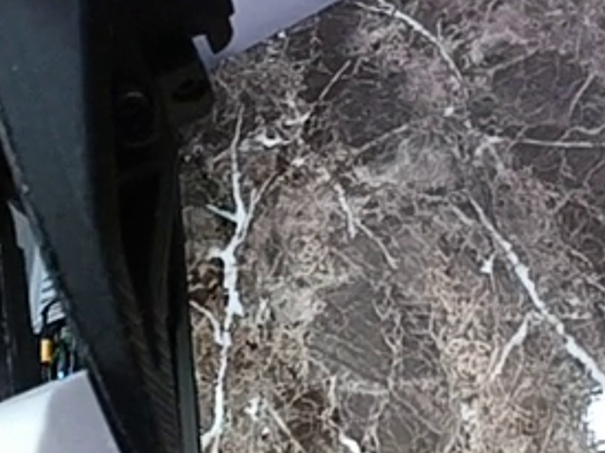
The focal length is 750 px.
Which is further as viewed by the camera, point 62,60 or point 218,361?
point 218,361

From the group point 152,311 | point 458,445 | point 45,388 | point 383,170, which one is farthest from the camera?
point 383,170

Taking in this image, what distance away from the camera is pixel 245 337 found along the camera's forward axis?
1.393 ft

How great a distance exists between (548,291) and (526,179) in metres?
0.076

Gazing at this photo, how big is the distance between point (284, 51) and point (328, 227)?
200 millimetres

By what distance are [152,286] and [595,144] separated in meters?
0.343

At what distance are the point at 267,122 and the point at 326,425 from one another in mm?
250

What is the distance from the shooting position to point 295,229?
1.517 feet

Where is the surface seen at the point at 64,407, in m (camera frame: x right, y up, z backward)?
(-0.026, -0.020, -0.078)

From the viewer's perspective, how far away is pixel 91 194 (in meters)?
0.097

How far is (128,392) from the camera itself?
3.75 inches

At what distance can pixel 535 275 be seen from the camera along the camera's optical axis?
1.211 ft

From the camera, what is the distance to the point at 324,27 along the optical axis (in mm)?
589

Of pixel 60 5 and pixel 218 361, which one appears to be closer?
pixel 60 5

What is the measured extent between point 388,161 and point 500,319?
139 mm

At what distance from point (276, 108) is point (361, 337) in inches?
8.62

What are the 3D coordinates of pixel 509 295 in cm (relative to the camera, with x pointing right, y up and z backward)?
(10.4, -3.4, -36.8)

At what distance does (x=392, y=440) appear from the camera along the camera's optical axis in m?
0.346

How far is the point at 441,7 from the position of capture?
53.9cm

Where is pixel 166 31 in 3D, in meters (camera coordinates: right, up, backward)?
(-0.027, 0.039, -0.145)

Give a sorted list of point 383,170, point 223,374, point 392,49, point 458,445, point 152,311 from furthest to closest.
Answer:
point 392,49
point 383,170
point 223,374
point 458,445
point 152,311

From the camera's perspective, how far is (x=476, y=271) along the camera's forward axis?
38.7 cm

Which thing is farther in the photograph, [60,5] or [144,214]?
[144,214]
